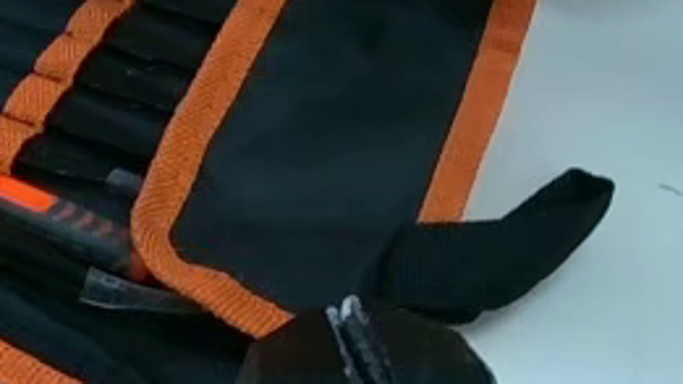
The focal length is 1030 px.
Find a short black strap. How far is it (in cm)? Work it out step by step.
Pixel: (461, 270)
Edge pixels: (482, 220), (511, 302)
Apparent span = sqrt((511 - 482)^2 + (302 - 220)^2) = 87 px
Physical span ≈ 1.7 cm
Depth = focal length * physical span / apparent span = 1030 * 1.7 / 87 = 20.1 cm
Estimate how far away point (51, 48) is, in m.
0.225
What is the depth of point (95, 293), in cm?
18.5
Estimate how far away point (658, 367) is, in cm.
19.0
